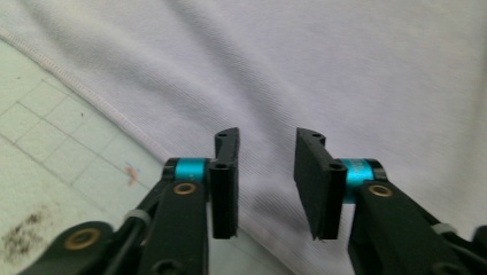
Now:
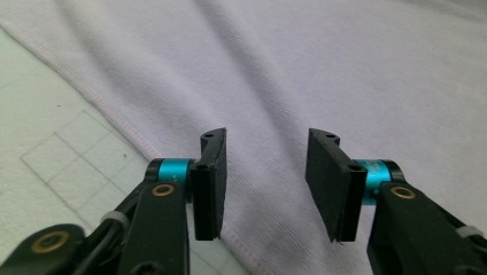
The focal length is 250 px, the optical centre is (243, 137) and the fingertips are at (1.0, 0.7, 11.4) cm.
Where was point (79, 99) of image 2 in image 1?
[37, 69]
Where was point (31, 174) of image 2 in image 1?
[1, 138]
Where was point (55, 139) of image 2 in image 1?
[18, 106]
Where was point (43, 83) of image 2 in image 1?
[1, 58]
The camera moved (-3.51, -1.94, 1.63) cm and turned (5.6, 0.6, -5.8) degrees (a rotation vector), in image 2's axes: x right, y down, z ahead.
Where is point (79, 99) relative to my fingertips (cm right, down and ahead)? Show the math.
Same point in image 1: (37, 69)
Lens distortion: small
With the camera's turn undone = (37, 69) rotated by (-5.6, -0.6, 5.8) degrees = (44, 74)
Shift in x = 44 − 79 = -35 px
Pixels from centre = 44 − 243 = -199 px
Depth = (focal length × move right − pixels from centre × move ahead) ÷ shift = (250 × (-3.51) − (-199) × 1.63) ÷ (-35) = (-877.5 − (-324.37)) ÷ (-35) = -553.13 ÷ (-35) = 15.8 cm
Right of the camera ≈ -10.5 cm
Down from the camera ≈ -2.5 cm
Offset = (right, down, depth) − fingertips = (-10.5, -2.5, 15.8) − (1.0, 0.7, 11.4) = (-11.5, -3.2, 4.4) cm
Between the fingers? no
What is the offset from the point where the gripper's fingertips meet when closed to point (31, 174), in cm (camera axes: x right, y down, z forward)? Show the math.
Same point in image 1: (1, 138)
Lens distortion: small
With the camera's turn undone = (1, 138) rotated by (-5.6, -0.6, 5.8) degrees = (-4, 138)
Shift in y = 138 − 174 = -36 px
Pixels from centre = 138 − 137 = 1 px
Depth = (focal length × move down − pixels from centre × move ahead) ÷ shift = (250 × (-1.94) − 1 × 1.63) ÷ (-36) = (-485 − 1.63) ÷ (-36) = -486.63 ÷ (-36) = 13.5 cm
Right of the camera ≈ -11.6 cm
Down from the camera ≈ 2.0 cm
Offset = (right, down, depth) − fingertips = (-11.6, 2.0, 13.5) − (1.0, 0.7, 11.4) = (-12.6, 1.3, 2.1) cm
Between the fingers? no
